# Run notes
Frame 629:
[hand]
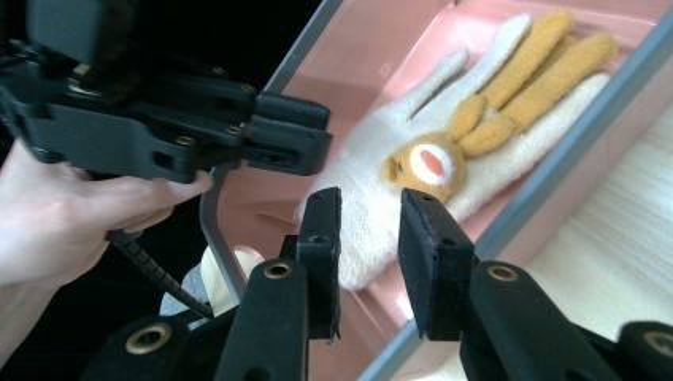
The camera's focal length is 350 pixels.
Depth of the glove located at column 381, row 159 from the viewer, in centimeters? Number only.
22.0
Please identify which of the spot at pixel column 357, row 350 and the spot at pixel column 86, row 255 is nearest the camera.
spot at pixel column 86, row 255
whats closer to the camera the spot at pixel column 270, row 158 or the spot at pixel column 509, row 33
spot at pixel column 270, row 158
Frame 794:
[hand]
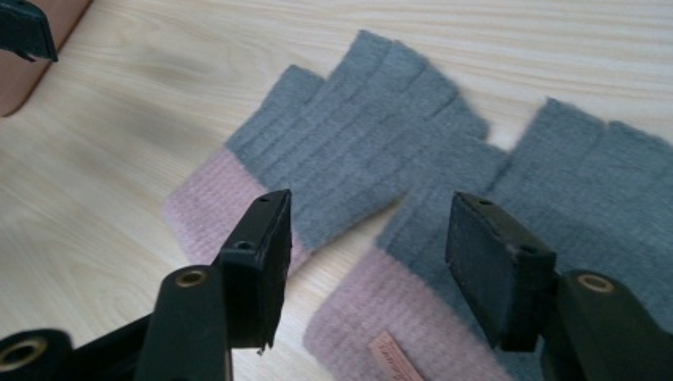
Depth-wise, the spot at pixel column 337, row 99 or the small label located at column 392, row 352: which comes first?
small label located at column 392, row 352
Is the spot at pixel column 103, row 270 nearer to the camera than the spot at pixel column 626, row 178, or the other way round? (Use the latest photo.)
spot at pixel column 626, row 178
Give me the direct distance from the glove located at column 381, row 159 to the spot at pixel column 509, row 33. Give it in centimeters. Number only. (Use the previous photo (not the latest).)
10.6
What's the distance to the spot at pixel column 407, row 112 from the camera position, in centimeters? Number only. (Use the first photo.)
22.4
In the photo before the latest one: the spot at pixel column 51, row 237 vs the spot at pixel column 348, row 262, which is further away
spot at pixel column 348, row 262
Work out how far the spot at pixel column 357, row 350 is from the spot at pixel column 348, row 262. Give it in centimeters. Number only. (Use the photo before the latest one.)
5.5
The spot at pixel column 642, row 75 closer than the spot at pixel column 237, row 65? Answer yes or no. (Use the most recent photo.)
yes
